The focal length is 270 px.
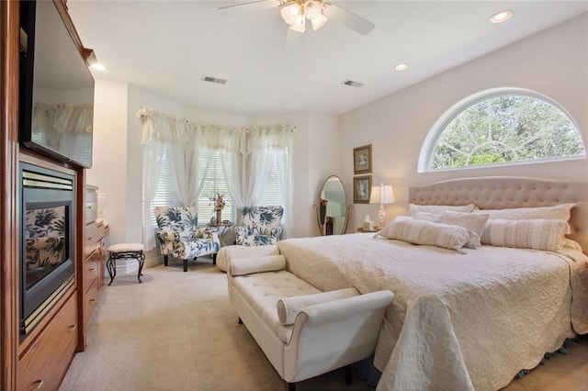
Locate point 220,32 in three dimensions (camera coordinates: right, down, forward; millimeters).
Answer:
(-714, -1594, 2684)

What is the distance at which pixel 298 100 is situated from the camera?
4680mm

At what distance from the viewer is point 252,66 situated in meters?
3.42

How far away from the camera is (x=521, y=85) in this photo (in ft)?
9.47

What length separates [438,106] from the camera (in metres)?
3.68

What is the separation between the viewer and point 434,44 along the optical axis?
115 inches

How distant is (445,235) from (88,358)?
2.90 m

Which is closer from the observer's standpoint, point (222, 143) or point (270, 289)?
point (270, 289)

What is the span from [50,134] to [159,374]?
1525mm

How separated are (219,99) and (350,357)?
425 centimetres

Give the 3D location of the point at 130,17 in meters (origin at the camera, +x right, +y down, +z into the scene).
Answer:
(-1.47, -1.59, 2.46)

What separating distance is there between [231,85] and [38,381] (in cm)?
370

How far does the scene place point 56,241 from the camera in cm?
159

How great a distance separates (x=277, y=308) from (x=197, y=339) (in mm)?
956

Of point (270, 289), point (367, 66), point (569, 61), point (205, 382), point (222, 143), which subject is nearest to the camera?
point (205, 382)

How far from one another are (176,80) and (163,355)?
3372 millimetres

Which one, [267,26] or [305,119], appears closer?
[267,26]

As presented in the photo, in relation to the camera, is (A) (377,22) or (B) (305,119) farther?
(B) (305,119)

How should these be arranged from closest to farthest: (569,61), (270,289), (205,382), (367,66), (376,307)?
(376,307) < (205,382) < (270,289) < (569,61) < (367,66)

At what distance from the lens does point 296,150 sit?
5363 mm

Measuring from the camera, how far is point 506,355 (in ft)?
5.24

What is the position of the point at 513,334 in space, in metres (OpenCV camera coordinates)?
(1.30, 0.82, 1.62)

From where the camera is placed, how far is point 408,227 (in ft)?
9.11
